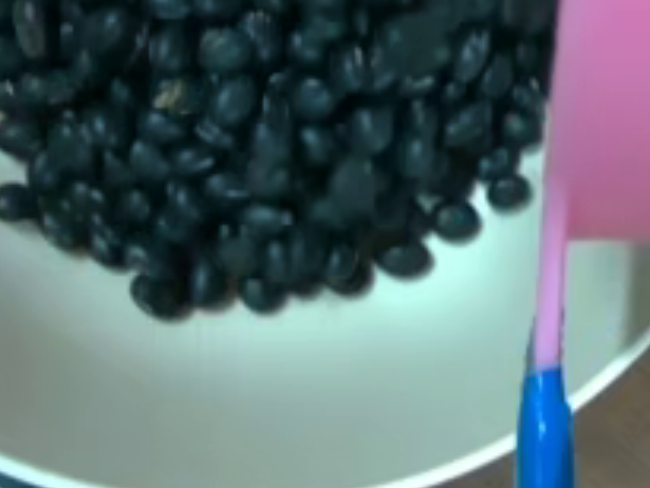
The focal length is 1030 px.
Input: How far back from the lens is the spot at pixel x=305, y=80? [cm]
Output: Maybe 19.9 cm.
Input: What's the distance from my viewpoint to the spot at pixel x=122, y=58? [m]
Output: Estimated at 0.201 m.
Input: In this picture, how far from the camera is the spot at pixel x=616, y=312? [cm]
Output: Estimated at 16.8 cm.
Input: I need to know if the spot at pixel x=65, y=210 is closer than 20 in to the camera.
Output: yep
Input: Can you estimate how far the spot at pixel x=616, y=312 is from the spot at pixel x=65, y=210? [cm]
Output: It comes to 10.6 cm.
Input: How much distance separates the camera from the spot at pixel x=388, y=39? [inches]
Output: 7.9 in.
